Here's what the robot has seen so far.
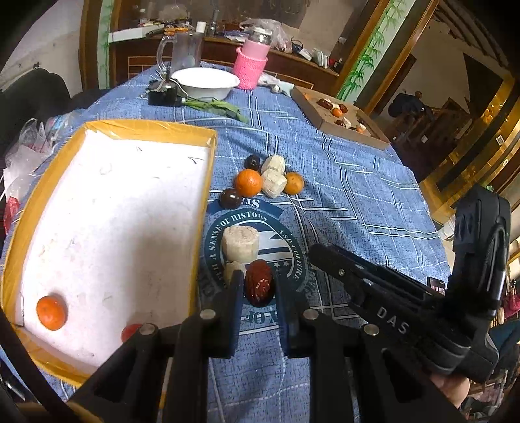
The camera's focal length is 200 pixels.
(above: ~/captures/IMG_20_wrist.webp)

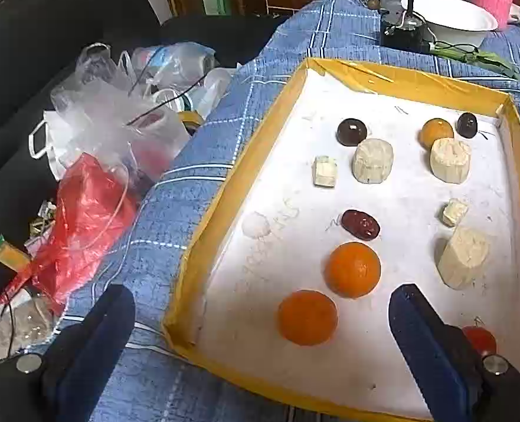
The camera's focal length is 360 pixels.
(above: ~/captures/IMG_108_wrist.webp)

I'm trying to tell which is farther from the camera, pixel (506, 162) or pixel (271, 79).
pixel (271, 79)
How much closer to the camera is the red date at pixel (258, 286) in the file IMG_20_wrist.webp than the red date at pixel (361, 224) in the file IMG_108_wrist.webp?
5.6 inches
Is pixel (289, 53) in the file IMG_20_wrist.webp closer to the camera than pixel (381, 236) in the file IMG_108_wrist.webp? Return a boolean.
false
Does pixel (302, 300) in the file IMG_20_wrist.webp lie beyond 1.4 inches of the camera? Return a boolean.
true
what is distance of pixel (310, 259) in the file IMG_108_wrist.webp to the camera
10.0 inches
